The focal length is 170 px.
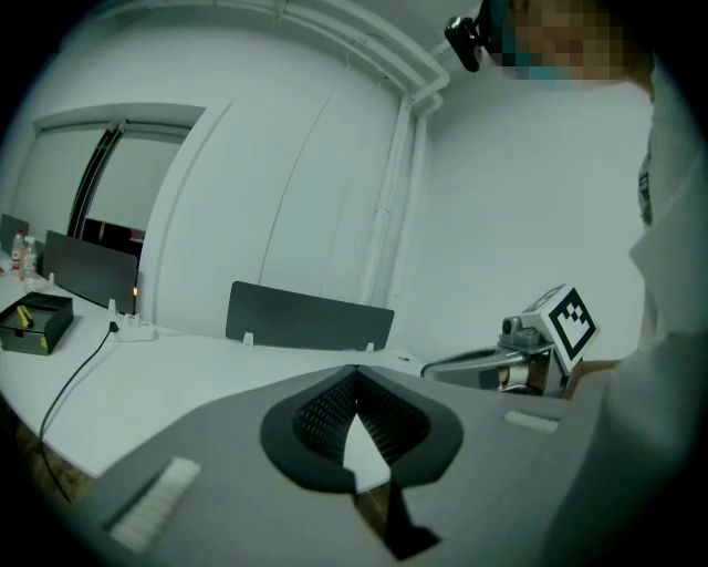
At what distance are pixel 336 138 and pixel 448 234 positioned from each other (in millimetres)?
895

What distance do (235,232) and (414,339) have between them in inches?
44.28

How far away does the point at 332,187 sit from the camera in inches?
32.59

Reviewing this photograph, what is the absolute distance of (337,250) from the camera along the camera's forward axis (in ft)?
2.881

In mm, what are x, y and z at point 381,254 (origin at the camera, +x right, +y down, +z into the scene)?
(152, -161, 917)

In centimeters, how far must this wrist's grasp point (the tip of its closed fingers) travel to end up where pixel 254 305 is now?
62.3

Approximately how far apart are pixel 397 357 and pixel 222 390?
84.1cm

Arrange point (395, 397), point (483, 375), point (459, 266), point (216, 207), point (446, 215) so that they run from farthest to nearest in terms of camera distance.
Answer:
1. point (446, 215)
2. point (459, 266)
3. point (216, 207)
4. point (483, 375)
5. point (395, 397)

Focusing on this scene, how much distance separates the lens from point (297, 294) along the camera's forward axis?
0.668 meters

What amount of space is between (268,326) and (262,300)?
0.357 ft

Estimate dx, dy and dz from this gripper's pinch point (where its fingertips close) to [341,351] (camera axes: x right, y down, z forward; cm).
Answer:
(-7.1, 29.3, 69.4)

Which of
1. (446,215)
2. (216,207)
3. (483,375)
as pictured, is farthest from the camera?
(446,215)

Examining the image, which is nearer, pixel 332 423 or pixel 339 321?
pixel 332 423

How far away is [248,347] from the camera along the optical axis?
58.1 centimetres

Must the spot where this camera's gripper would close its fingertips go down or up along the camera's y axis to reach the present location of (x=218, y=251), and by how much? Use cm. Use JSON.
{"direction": "up", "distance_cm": 18.7}

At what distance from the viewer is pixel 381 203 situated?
92.3cm

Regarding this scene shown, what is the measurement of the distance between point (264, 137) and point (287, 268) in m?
0.684

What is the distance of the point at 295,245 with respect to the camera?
0.765 m

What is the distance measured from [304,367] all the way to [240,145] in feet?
3.398

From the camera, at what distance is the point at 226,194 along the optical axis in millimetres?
580

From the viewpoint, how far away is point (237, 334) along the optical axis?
56.8 cm

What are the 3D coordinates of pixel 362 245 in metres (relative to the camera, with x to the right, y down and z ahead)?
(0.049, -0.219, 0.951)

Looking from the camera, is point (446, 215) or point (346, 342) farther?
point (446, 215)

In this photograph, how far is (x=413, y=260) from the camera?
1.045 m

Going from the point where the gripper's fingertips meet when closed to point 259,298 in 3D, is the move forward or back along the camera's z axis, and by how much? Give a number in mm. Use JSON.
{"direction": "forward", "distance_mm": 488}

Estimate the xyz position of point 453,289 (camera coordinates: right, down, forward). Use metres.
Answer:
(0.561, 0.037, 0.864)

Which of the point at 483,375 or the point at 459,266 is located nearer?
the point at 483,375
